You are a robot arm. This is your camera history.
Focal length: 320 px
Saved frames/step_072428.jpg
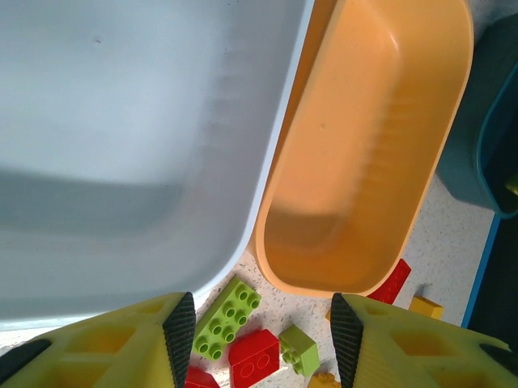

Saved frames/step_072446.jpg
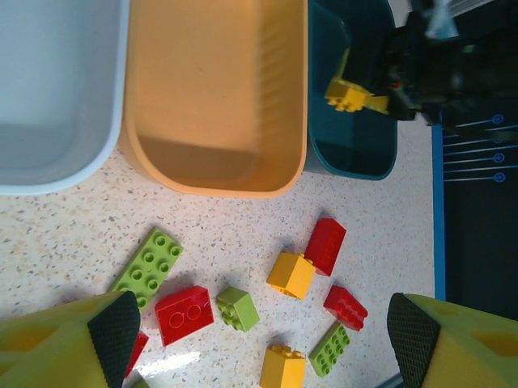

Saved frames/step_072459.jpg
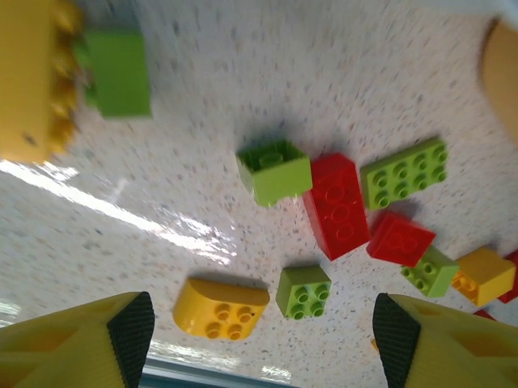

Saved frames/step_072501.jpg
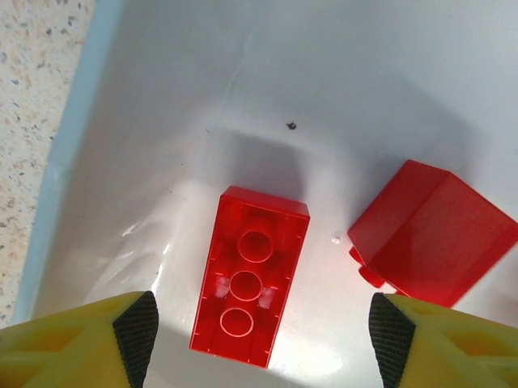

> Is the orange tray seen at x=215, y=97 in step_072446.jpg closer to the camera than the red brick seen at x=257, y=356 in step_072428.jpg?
No
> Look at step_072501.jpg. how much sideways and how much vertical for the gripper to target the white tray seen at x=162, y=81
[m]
Left: 0.041 m and up: 0.056 m
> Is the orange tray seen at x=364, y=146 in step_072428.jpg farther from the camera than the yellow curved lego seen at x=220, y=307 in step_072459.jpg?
Yes
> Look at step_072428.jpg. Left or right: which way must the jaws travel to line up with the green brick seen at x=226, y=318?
Left
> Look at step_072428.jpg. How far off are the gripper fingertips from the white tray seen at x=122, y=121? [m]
Roughly 0.138 m
